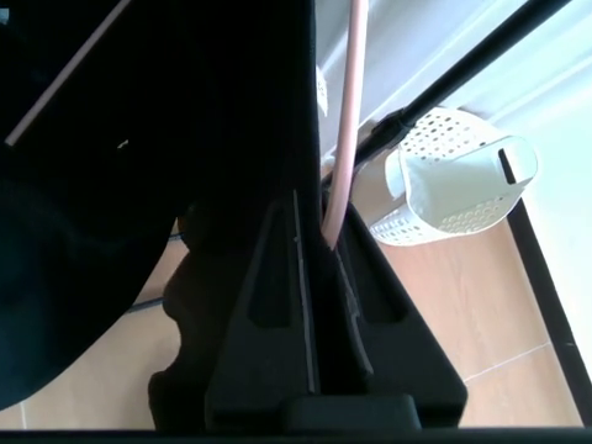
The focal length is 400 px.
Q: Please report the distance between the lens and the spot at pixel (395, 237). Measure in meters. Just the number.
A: 1.27
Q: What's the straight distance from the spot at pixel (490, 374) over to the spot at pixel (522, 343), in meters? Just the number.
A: 0.18
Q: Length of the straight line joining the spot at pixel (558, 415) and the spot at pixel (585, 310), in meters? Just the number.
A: 0.38
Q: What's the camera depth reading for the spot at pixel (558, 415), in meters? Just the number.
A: 1.40
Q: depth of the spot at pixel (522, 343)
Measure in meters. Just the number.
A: 1.45
